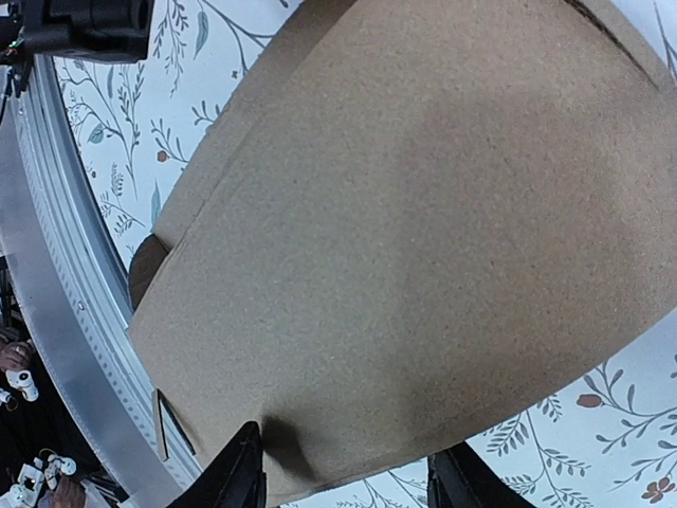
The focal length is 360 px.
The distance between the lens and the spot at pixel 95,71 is 21 centimetres.
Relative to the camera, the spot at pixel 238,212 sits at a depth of 9 centimetres.
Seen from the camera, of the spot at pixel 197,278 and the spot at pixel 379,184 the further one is the spot at pixel 197,278.
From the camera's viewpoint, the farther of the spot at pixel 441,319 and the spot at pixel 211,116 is the spot at pixel 211,116.
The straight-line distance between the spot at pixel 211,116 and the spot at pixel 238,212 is 10 centimetres.
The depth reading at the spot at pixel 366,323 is 8 centimetres.
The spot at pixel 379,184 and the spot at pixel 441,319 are 3 centimetres apart.
